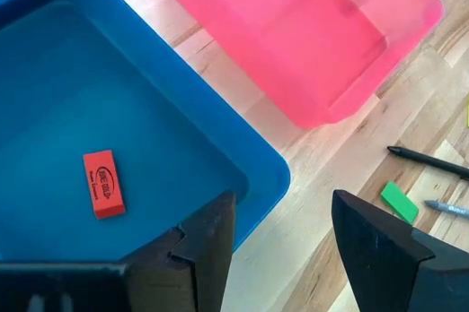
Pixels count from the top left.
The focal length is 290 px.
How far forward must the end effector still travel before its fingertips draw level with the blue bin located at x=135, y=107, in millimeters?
149

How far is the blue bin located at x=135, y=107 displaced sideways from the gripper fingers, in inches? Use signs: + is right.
-4.7

